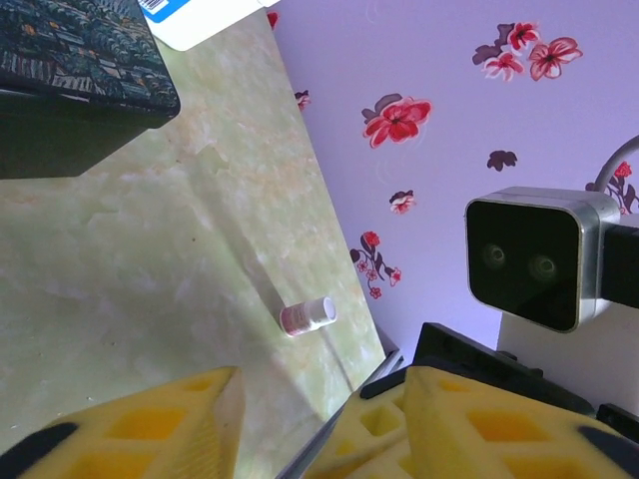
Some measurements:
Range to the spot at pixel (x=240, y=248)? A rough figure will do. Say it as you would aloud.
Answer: Three hundred seventy-one millimetres.
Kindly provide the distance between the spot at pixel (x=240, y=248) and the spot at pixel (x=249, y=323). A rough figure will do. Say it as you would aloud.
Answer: Seventy-two millimetres.
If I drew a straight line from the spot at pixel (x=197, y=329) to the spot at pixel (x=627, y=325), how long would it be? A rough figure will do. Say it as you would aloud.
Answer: Two hundred fifty-two millimetres.
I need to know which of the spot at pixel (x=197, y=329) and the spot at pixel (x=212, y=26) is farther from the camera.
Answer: The spot at pixel (x=212, y=26).
